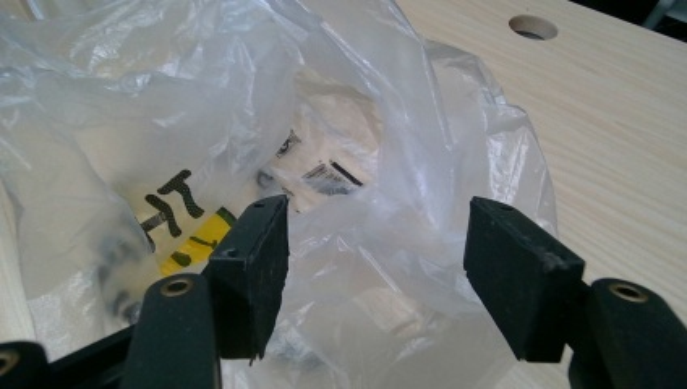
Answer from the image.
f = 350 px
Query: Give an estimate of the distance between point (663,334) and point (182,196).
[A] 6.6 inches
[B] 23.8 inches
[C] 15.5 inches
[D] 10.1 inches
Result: [A]
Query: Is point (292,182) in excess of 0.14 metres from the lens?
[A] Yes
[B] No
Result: [A]
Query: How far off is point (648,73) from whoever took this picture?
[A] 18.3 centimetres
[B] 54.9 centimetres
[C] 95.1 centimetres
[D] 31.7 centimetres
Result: [D]
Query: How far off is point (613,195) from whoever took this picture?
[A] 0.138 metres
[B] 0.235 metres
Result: [B]
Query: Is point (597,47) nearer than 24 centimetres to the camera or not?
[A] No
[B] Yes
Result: [A]
